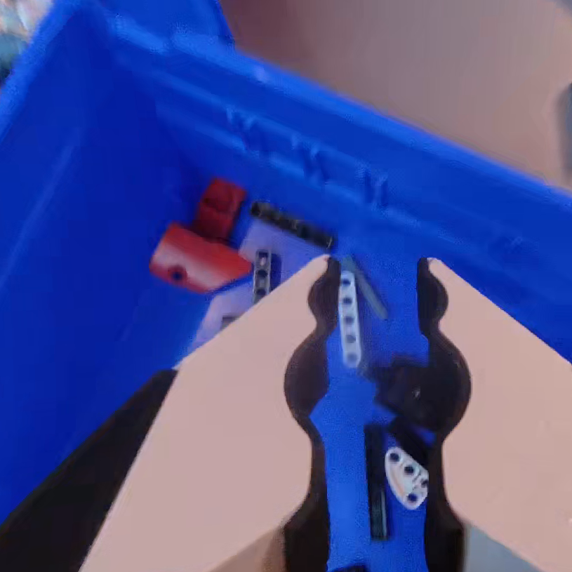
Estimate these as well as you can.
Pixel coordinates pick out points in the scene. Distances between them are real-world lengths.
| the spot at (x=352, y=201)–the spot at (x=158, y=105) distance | 7.9 cm |
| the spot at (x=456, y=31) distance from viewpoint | 25.8 cm |
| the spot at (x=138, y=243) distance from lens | 24.7 cm |
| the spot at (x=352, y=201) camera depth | 20.4 cm |
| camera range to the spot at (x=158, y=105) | 22.0 cm |
